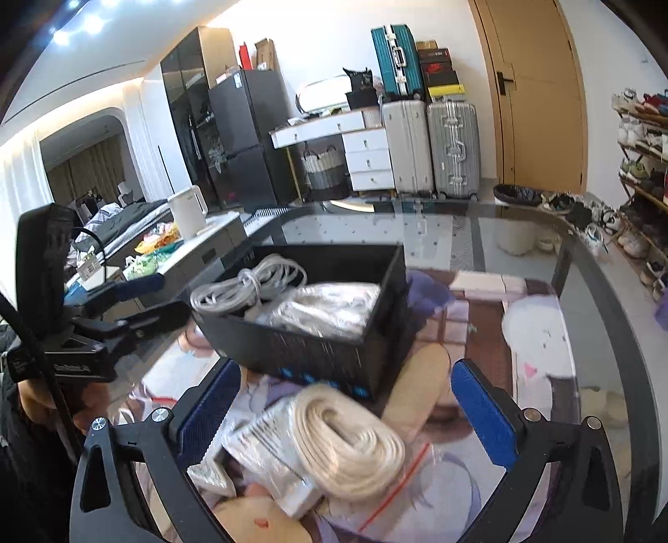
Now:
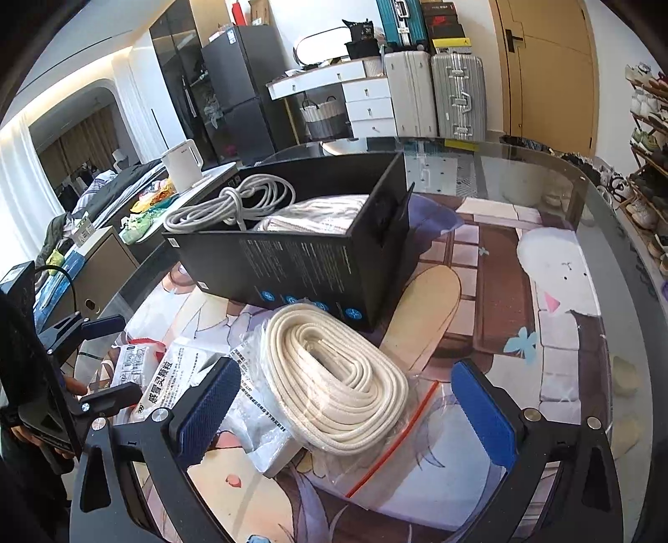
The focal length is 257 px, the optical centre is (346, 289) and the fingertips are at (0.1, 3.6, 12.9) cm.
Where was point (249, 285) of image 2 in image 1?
[269, 361]
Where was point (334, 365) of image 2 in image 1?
[347, 434]
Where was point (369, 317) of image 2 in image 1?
[372, 394]
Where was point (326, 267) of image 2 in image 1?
[340, 359]
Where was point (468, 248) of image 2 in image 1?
[459, 326]
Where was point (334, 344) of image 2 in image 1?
[347, 418]
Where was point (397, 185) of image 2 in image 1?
[398, 277]
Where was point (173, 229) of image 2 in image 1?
[200, 309]
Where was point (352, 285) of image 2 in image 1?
[361, 372]
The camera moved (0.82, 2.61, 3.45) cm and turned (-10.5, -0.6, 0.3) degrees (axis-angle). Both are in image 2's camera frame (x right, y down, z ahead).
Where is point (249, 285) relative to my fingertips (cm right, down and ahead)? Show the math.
Match in image 1: (269, 361)
Lens distortion: too large to triangulate
Depth ~ 17.2 cm
Right of the camera ~ -6.8 cm
Down from the camera ~ -0.3 cm
From the fingertips = (right, down, depth) - fingertips = (-6.8, -0.3, 17.2) - (0.1, 3.6, 12.9) = (-6.9, -3.9, 4.3) cm
Between the fingers? no
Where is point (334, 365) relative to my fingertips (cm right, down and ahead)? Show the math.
Match in image 1: (347, 434)
Lens distortion: large, but it has little effect on this depth
Corrected for the turn = (347, 434) rotated by (10.5, 0.6, -0.3) degrees = (350, 377)
Parallax in x = 350 - 334 = 16 px
Pixels from centre = 350 - 346 = 4 px
Depth = (focal length * move right - pixels from centre * move ahead) / parallax = (257 * 0.82 - 4 * 3.45) / 16 = (210.74 - 13.8) / 16 = 196.94 / 16 = 12.3 cm
Right of the camera = (x - centre x) * depth / focal length = (334 - 346) * 12.3 / 257 = -0.6 cm
Down from the camera = (y - centre y) * depth / focal length = (365 - 289) * 12.3 / 257 = 3.6 cm
From the fingertips = (right, down, depth) - fingertips = (-0.6, 3.6, 12.3) - (0.1, 3.6, 12.9) = (-0.7, 0.0, -0.6) cm
Between the fingers? yes
